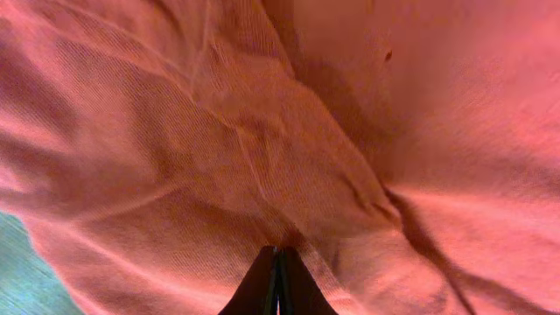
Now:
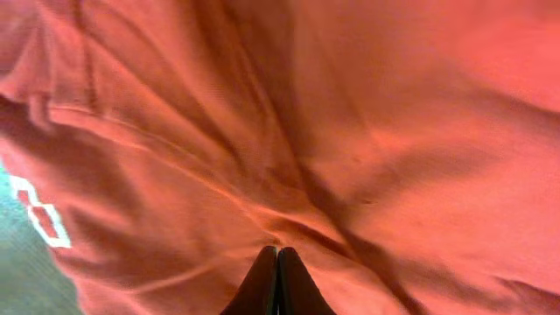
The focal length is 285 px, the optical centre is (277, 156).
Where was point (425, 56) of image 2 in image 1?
out of view
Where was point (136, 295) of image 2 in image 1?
[81, 227]
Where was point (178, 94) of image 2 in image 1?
out of view
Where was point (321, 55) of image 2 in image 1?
out of view
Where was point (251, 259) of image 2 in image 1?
[225, 169]
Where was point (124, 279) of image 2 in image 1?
[63, 209]
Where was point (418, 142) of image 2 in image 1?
out of view
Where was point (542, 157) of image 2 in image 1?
out of view
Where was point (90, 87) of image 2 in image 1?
out of view
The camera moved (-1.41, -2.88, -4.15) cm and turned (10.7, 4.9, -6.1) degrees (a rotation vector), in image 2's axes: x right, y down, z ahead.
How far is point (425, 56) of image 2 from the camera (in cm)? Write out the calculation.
In image 1: out of view, so can't triangulate
Depth by eye ≈ 11.8 cm
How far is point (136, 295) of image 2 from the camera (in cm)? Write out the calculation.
In image 1: (81, 227)
Lens distortion: small
Without the rotation = (81, 227) rotated by (-10.7, -4.9, 6.1) degrees = (18, 268)
Disparity in x = 18 - 136 = -118 px
Pixels from centre = 18 - 277 = -259 px
Depth = (focal length × move right - pixels from centre × move ahead) / disparity = (285 × (-1.41) - (-259) × (-4.15)) / (-118) = (-401.85 - 1074.85) / (-118) = -1476.7 / (-118) = 12.5 cm
